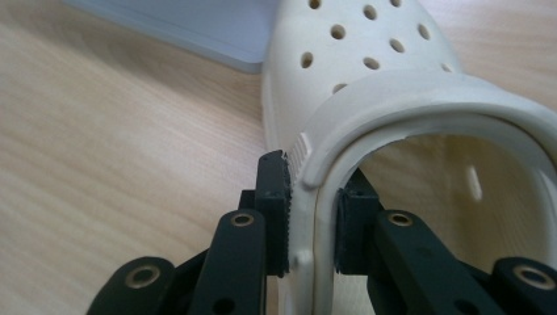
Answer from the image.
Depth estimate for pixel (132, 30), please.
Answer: ~25.0 cm
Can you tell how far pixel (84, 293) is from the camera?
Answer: ~17.0 cm
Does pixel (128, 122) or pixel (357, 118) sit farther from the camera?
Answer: pixel (128, 122)
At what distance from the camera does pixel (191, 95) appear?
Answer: ~22.0 cm
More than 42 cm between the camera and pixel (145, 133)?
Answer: no
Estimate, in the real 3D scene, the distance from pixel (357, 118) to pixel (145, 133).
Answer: ~17.9 cm
